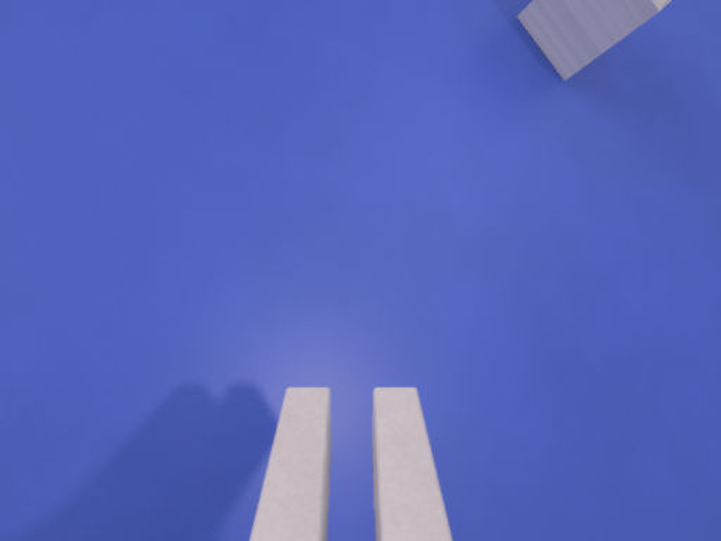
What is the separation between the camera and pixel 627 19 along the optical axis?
162 mm

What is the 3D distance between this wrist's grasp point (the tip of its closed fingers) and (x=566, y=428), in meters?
0.097

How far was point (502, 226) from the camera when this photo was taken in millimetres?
163

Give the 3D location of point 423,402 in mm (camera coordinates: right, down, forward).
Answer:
(17, 36, 138)

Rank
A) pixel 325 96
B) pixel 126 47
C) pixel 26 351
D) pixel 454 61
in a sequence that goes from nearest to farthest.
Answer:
pixel 26 351, pixel 126 47, pixel 325 96, pixel 454 61

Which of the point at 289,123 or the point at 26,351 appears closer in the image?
the point at 26,351

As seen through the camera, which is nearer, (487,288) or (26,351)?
(26,351)

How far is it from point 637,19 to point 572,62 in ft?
0.084

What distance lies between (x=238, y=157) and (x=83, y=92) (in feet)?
0.125

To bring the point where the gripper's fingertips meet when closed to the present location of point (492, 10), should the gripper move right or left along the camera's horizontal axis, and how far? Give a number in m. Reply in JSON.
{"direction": "right", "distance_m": 0.049}

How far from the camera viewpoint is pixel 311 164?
0.461 ft

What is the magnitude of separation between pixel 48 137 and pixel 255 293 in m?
0.059

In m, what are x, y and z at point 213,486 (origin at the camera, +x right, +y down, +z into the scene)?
(-0.033, 0.048, 0.113)

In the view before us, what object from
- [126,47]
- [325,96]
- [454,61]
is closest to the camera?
[126,47]

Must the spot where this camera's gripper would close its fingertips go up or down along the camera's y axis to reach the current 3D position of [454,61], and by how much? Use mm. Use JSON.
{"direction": "up", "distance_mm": 96}

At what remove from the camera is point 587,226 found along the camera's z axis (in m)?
0.179

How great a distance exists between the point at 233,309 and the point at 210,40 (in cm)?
7.3

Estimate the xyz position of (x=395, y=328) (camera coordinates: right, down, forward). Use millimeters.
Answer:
(10, 16, 139)

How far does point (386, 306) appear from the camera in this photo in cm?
14.0

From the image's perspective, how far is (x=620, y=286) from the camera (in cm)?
17.9

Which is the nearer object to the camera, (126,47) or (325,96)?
(126,47)

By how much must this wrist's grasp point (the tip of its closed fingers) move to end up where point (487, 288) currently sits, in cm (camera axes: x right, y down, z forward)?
(4.1, -2.0, 6.8)

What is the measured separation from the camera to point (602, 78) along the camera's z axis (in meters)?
0.200

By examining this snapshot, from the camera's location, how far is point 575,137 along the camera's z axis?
7.34 inches

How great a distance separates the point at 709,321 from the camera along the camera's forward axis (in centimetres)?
19.4

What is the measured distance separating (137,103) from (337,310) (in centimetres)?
7.2
